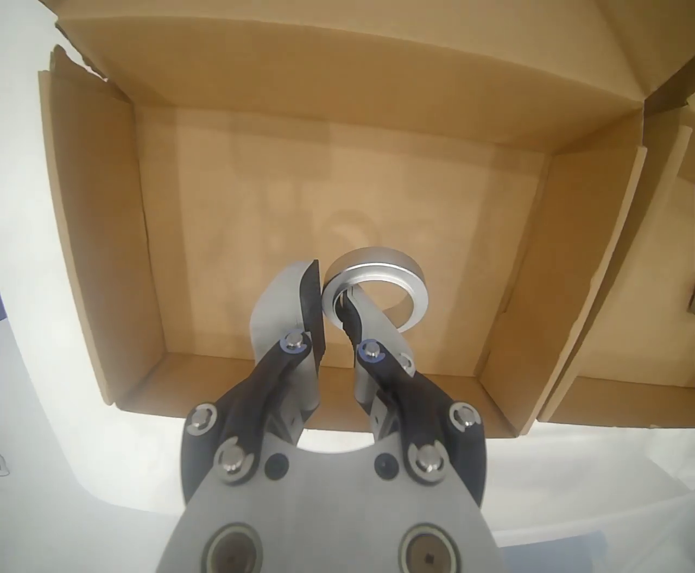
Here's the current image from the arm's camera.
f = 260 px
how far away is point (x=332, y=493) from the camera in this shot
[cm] Roughly 5.3 cm from the viewpoint.
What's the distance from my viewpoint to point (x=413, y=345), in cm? Its depth is about 23.9 cm.
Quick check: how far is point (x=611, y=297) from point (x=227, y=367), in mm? Close to 289 mm.
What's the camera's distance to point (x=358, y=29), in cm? I'd estimate 11.2 cm.
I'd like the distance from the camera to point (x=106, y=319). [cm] The camera is 16.7 cm from point (x=106, y=319).
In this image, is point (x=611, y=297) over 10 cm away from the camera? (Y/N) Y.
